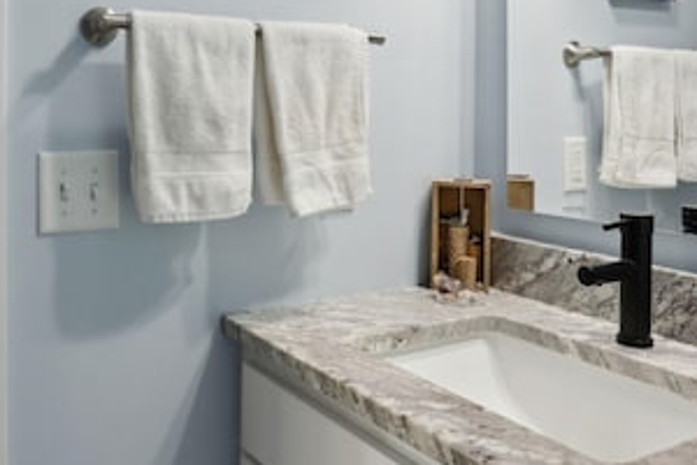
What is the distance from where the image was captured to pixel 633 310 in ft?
4.04

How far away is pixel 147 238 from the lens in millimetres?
1206

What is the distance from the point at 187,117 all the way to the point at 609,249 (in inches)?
31.4

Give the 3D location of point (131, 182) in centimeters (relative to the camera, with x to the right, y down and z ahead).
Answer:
(-35, -8, 116)

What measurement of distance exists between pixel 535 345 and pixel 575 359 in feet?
0.28

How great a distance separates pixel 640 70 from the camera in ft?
4.49

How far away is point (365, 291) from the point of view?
1497 mm

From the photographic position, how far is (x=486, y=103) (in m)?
1.60

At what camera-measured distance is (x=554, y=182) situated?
59.6 inches

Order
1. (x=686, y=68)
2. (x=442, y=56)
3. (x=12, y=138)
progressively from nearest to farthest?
1. (x=12, y=138)
2. (x=686, y=68)
3. (x=442, y=56)

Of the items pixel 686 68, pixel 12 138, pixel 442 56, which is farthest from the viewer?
pixel 442 56

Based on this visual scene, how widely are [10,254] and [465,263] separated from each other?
0.87 metres

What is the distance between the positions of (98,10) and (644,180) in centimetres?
98

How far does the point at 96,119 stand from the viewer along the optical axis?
114 centimetres

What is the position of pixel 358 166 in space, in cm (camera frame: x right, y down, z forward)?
(2, -12, 131)

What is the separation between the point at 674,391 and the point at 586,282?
0.60 feet

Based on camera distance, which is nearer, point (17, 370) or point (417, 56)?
point (17, 370)

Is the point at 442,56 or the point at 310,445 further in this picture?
the point at 442,56

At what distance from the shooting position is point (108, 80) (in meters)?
1.14

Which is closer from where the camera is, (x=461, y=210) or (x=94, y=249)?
(x=94, y=249)

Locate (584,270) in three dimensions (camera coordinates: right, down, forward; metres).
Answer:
(0.35, 0.05, 1.21)

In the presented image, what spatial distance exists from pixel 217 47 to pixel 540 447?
27.8 inches

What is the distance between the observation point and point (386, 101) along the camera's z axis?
1.48 m
